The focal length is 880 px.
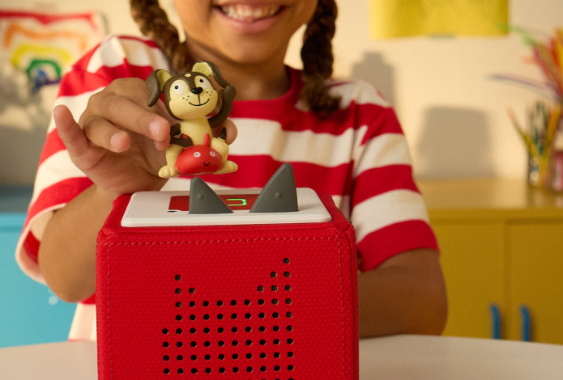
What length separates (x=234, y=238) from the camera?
45 centimetres

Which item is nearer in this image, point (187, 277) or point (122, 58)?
point (187, 277)

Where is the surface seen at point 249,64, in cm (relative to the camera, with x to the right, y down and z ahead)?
(-4, -15, 103)

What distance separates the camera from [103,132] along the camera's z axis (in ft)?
1.89

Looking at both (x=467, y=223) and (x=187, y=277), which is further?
(x=467, y=223)

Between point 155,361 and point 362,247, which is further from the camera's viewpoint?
point 362,247

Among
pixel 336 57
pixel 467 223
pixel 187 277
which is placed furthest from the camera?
pixel 336 57

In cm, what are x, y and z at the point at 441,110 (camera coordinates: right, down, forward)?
(36, -18, 204)

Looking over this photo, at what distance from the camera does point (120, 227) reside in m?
0.46

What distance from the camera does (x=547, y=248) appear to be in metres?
1.62

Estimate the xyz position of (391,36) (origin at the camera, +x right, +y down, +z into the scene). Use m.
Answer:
(0.25, -0.35, 2.02)

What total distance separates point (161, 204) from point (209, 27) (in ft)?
1.65

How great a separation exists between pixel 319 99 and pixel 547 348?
1.38 feet

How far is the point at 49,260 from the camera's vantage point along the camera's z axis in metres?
0.83

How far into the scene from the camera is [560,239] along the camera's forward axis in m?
1.62

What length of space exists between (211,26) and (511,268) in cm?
88

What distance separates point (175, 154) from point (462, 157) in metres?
1.56

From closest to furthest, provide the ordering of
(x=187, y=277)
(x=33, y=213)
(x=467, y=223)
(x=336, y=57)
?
(x=187, y=277), (x=33, y=213), (x=467, y=223), (x=336, y=57)

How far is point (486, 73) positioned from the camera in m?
2.04

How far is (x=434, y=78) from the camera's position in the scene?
80.0 inches

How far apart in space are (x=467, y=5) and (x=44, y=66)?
0.97 m

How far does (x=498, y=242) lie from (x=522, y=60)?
23.3 inches

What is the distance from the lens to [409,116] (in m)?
2.04
